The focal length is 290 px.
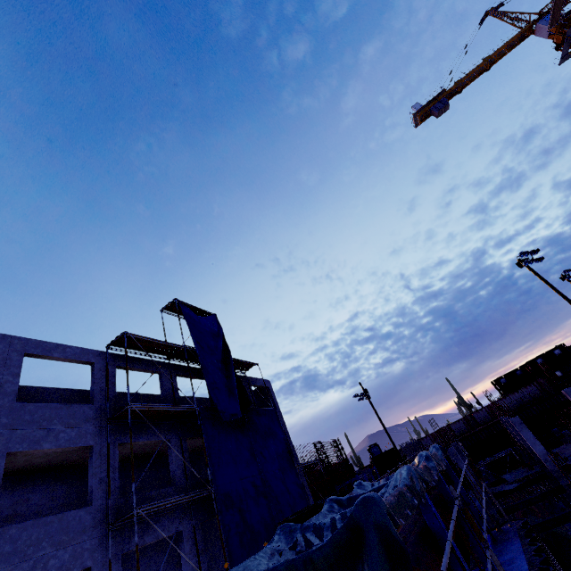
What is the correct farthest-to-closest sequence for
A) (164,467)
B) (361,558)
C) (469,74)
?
1. (469,74)
2. (164,467)
3. (361,558)

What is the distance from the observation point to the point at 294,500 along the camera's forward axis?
58.1 ft

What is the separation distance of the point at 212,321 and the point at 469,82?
6382 cm

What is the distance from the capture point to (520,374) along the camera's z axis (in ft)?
162

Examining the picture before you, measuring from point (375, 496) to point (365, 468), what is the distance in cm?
6008

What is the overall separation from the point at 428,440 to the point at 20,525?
5446 centimetres

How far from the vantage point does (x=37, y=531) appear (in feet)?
30.9

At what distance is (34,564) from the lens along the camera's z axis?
895 centimetres

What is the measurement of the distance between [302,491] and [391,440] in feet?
73.0

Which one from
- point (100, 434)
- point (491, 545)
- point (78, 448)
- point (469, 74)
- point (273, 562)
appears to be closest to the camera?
point (273, 562)

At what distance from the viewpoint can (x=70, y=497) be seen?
1379 cm

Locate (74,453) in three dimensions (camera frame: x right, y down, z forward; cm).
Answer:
(-984, 784, 1331)

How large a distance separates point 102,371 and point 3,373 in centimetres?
389

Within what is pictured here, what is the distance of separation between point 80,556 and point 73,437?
401 centimetres

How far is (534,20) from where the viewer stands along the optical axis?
48344 millimetres

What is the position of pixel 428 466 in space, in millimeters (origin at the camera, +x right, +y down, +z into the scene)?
(2478, 3127, 4941)

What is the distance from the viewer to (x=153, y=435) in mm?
14703

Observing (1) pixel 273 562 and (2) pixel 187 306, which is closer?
(1) pixel 273 562

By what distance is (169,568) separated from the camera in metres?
15.3

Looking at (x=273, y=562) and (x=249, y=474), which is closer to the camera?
(x=273, y=562)

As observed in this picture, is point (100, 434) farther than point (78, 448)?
Yes

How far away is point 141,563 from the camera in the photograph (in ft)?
47.5

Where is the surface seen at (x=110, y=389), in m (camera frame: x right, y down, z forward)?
(-8.81, 5.22, 14.34)
